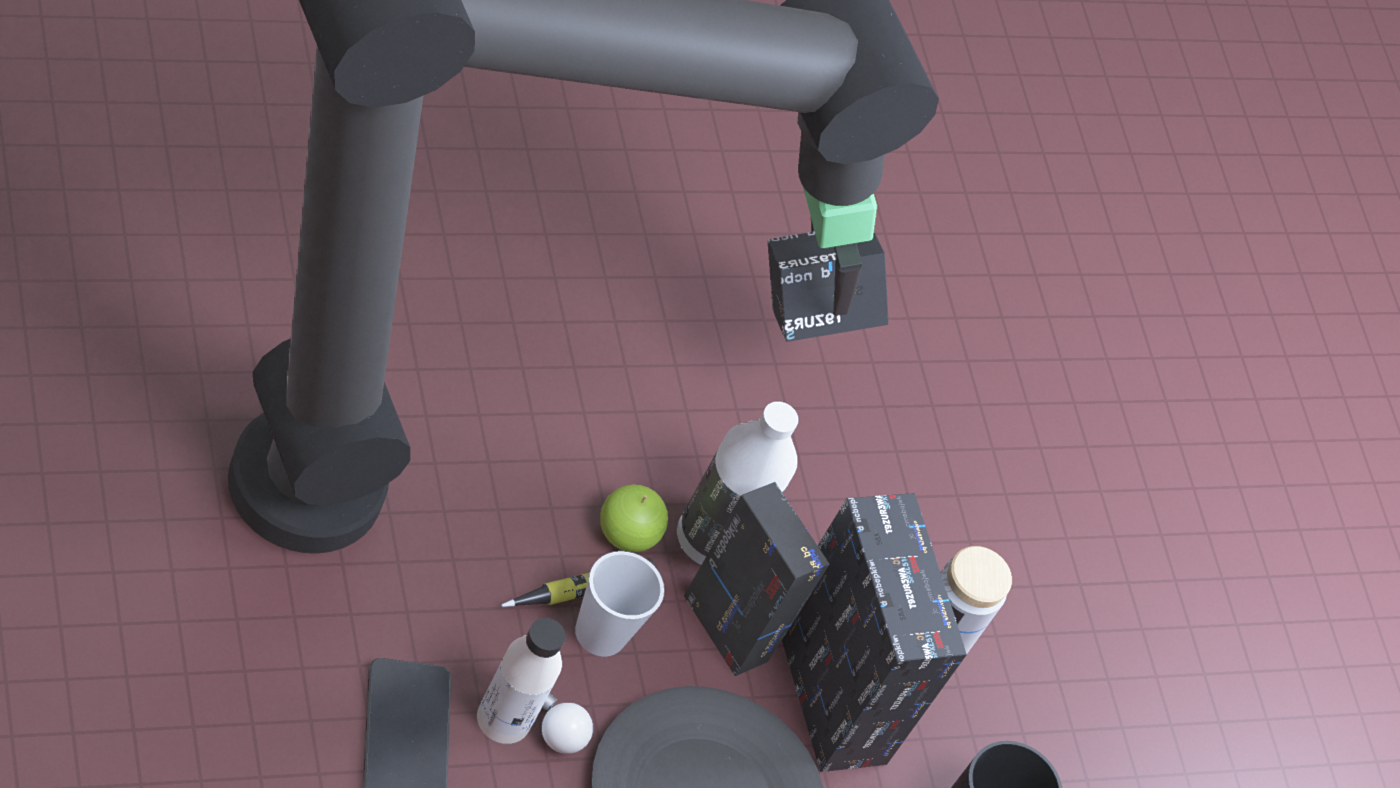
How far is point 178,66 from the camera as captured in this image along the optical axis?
313.6 cm

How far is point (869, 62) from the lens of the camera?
262.8 cm

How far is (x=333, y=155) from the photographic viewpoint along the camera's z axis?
8.030ft

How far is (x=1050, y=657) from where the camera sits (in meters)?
3.054

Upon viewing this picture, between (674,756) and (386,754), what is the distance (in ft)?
0.827

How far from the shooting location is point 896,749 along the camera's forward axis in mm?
2917

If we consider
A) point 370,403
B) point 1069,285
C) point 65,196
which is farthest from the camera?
point 1069,285

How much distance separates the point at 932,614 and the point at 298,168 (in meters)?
0.755

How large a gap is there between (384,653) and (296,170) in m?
0.504

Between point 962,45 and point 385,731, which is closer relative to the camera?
point 385,731

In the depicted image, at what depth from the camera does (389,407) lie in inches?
110.76

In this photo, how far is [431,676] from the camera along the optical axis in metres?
2.851

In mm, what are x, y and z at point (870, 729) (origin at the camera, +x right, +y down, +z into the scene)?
(145, 284, 2865)

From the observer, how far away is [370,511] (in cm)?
289.1

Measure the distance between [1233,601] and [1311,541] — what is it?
0.392 feet

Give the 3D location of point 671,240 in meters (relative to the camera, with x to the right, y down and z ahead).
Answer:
(-0.027, -0.145, 3.191)

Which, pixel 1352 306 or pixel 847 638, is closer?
pixel 847 638
